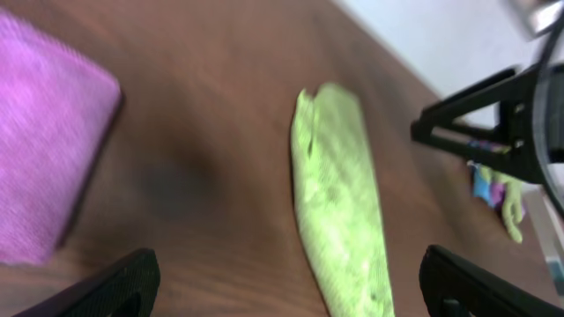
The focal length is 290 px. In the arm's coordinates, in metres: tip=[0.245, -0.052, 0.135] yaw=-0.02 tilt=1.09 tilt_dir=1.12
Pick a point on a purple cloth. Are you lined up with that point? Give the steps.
Purple cloth: at (59, 92)
Where the gripper would land if lowered straight down: (153, 283)
Gap right in the image ~ -0.085 m
Gap up in the image ~ 0.092 m
Image right, in the arm's axes = (cos(yaw), sin(yaw)) = (cos(-0.02), sin(-0.02)) = (1.000, -0.020)
Image up, in the arm's axes = (-sin(yaw), cos(yaw)) = (0.020, 1.000)
Move = gap right * image right + gap up * image up = -0.085 * (1.000, -0.020) + 0.092 * (0.020, 1.000) = (-0.083, 0.094) m
Target = tip + move = (0.245, -0.052) + (-0.083, 0.094) = (0.162, 0.042) m
Distance to move = sqrt((-0.083)**2 + 0.094**2) = 0.125 m
Lined up (within 0.02 m)? 0.125 >= 0.02, so no
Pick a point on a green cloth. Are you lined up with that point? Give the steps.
Green cloth: at (336, 190)
Where the gripper would land if lowered straight down: (153, 283)
Gap right in the image ~ 0.159 m
Gap up in the image ~ 0.098 m
Image right, in the arm's axes = (cos(yaw), sin(yaw)) = (cos(-0.02), sin(-0.02)) = (1.000, -0.020)
Image up, in the arm's axes = (-sin(yaw), cos(yaw)) = (0.020, 1.000)
Move = gap right * image right + gap up * image up = 0.159 * (1.000, -0.020) + 0.098 * (0.020, 1.000) = (0.161, 0.095) m
Target = tip + move = (0.245, -0.052) + (0.161, 0.095) = (0.406, 0.043) m
Distance to move = sqrt(0.161**2 + 0.095**2) = 0.187 m
Lined up (within 0.02 m)? 0.187 >= 0.02, so no
